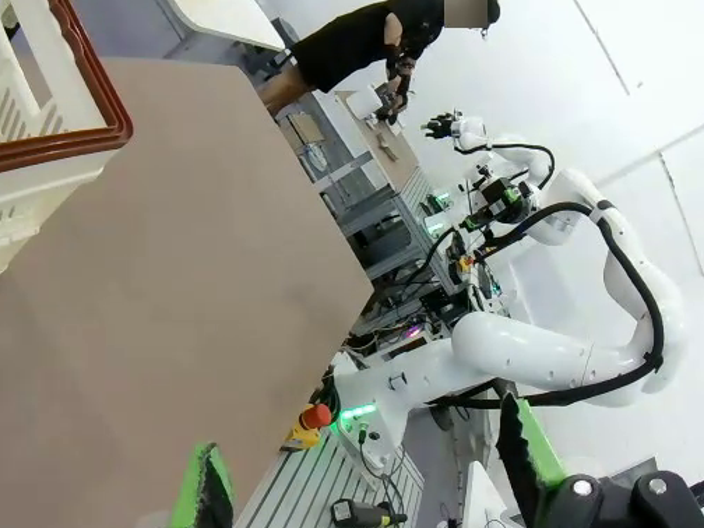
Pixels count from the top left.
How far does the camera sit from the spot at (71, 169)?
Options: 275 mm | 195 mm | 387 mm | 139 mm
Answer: 275 mm
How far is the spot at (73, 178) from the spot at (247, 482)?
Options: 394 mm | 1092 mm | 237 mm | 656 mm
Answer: 394 mm
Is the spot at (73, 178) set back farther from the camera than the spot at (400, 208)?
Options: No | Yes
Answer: No
